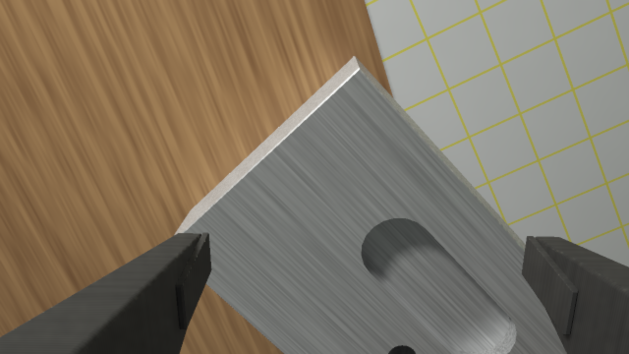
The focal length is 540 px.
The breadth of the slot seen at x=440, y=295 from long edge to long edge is 29 mm.
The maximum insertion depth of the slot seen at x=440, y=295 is 9 mm.
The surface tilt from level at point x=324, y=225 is 0 deg.
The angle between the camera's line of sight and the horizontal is 71 deg.
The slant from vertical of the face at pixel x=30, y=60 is 90 deg.
